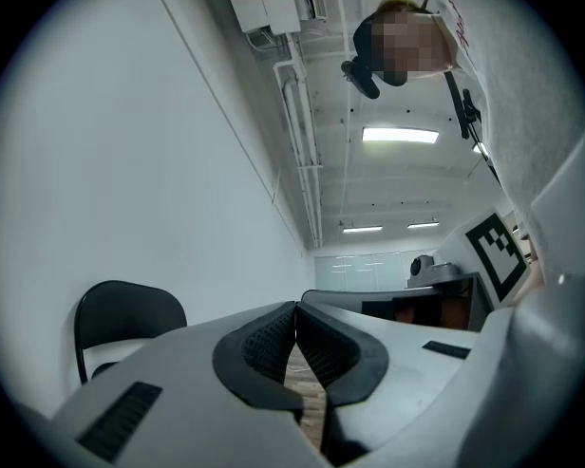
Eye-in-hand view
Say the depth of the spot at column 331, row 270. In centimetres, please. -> 448
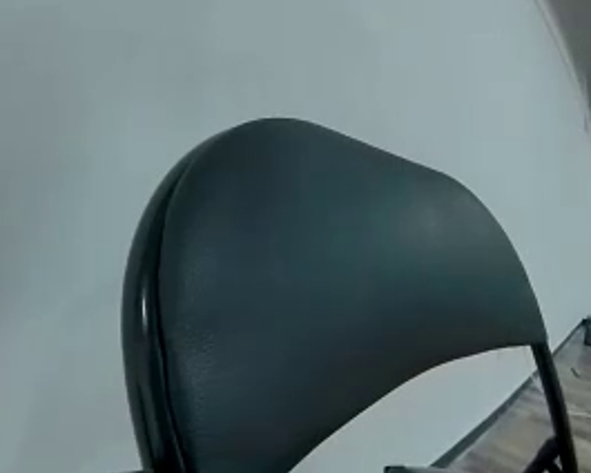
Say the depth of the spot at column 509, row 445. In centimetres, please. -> 103
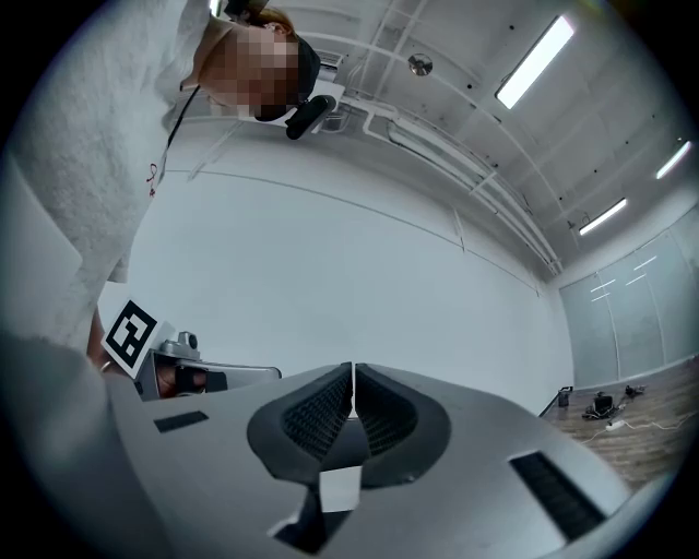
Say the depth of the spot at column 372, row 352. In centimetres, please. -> 84
